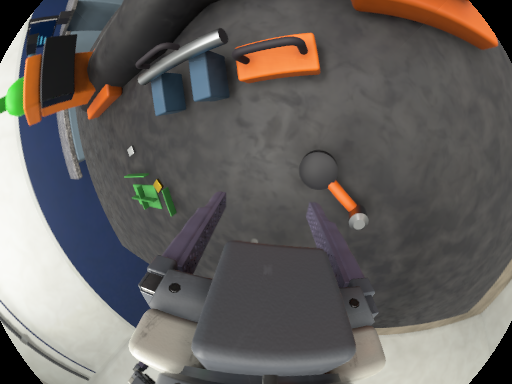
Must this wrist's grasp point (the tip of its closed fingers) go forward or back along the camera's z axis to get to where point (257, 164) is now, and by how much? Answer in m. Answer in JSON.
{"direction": "forward", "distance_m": 0.092}

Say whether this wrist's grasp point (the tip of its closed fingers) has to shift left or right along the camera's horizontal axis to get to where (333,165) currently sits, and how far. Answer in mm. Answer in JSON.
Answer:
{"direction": "right", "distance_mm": 86}

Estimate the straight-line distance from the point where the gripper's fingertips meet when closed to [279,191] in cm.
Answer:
10.2

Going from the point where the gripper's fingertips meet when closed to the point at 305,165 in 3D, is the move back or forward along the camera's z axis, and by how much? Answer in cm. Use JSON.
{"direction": "forward", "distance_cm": 4.5}

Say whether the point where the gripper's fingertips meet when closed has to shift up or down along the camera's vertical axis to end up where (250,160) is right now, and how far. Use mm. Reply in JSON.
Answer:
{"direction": "up", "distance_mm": 61}

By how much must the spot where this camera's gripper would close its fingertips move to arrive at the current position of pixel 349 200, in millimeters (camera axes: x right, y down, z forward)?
(114, -1, 41)

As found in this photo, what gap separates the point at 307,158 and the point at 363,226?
116 mm

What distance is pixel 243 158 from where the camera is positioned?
0.26m

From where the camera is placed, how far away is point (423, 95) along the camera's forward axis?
0.393ft

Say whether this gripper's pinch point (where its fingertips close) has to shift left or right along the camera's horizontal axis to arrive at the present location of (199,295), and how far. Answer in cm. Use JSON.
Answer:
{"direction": "left", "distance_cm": 3.1}

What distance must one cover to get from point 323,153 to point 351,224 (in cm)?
10.0

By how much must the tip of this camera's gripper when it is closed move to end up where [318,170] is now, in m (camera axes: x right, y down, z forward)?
(0.068, -0.040, 0.041)

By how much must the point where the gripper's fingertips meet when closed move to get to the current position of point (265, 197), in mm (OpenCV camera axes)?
(4, -4, 112)

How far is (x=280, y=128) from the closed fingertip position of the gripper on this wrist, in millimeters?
115

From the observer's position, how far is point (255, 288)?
3.4 cm

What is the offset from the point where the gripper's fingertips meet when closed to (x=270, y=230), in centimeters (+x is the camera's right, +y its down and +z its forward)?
(1.5, 5.7, 13.9)

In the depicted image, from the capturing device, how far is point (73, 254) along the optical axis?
1.32 m

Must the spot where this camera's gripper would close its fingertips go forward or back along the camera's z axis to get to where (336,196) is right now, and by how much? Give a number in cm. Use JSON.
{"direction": "forward", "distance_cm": 4.6}

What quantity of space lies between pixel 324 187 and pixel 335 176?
0.02 metres

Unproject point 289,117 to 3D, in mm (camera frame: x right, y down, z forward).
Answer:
(44, -98, 211)
